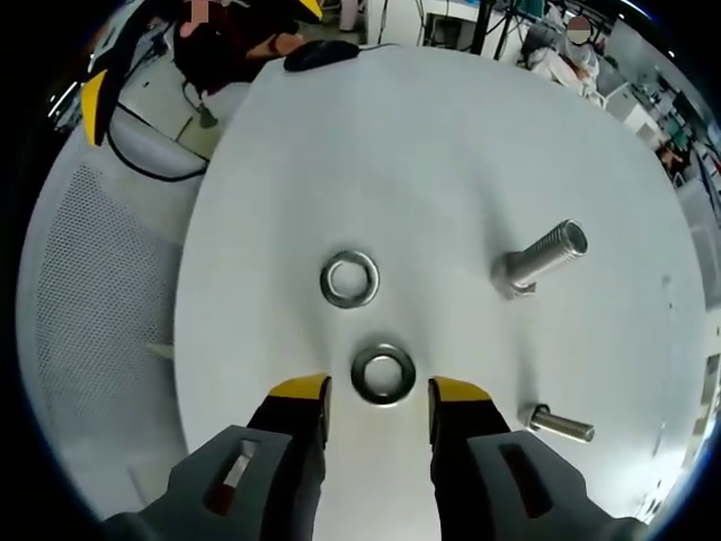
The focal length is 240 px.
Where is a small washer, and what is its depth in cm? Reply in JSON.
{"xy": [356, 258], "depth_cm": 14.4}
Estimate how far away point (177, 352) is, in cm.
12.7
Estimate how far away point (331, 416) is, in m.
0.118
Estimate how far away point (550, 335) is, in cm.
12.7
